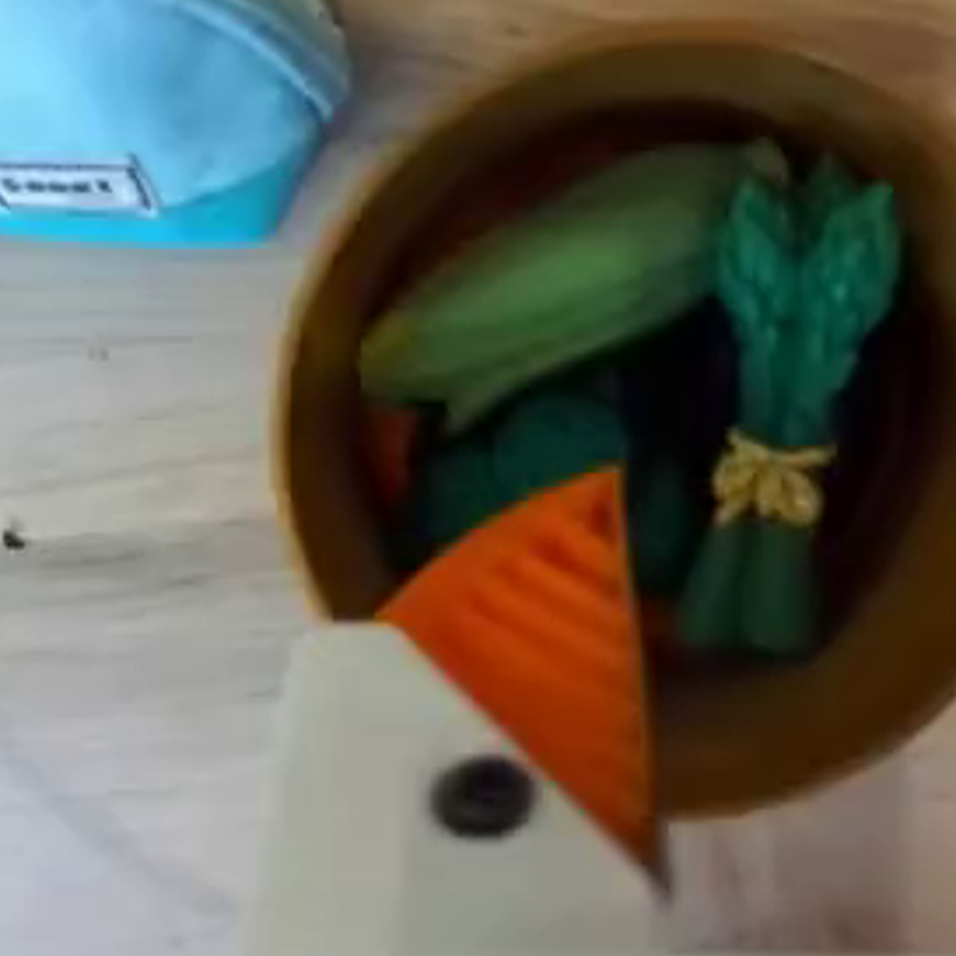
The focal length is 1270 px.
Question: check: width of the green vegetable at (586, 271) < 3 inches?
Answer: yes

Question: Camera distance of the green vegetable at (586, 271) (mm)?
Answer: roughly 247 millimetres

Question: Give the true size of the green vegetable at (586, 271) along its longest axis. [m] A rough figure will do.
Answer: roughly 0.08 metres

